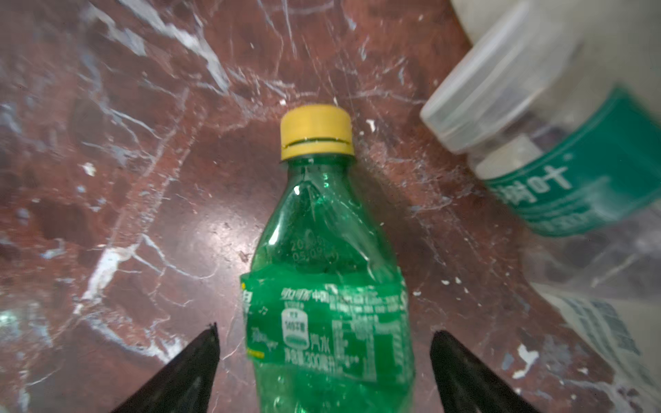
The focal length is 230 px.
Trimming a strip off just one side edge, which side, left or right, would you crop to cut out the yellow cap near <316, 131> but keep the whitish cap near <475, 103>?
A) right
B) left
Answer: B
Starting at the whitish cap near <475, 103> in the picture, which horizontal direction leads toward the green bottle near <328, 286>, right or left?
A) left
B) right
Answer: A
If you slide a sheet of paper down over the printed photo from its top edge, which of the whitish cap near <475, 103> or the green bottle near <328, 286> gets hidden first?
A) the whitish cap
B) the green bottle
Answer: A
